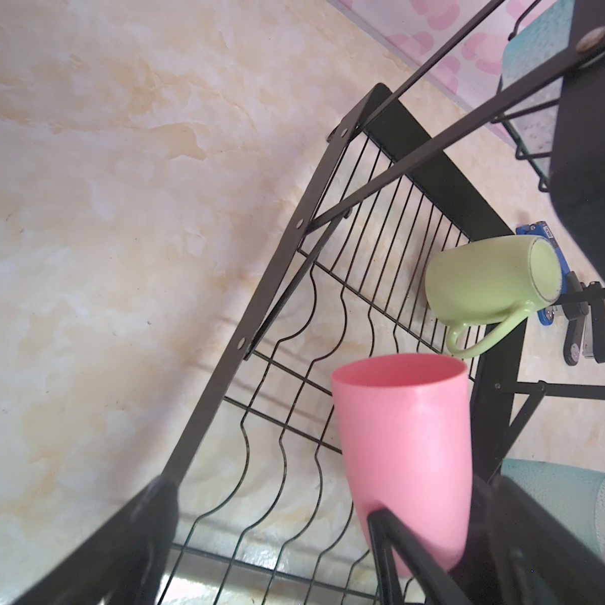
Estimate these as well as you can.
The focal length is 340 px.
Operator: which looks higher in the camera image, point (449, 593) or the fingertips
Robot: The fingertips
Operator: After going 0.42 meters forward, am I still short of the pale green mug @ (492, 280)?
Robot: No
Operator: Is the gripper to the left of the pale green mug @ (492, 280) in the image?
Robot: Yes
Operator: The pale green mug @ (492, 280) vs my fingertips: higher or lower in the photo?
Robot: Higher
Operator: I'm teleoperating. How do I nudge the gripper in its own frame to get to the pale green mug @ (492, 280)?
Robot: 0.153 meters to the right, 0.034 meters down, 0.221 meters forward
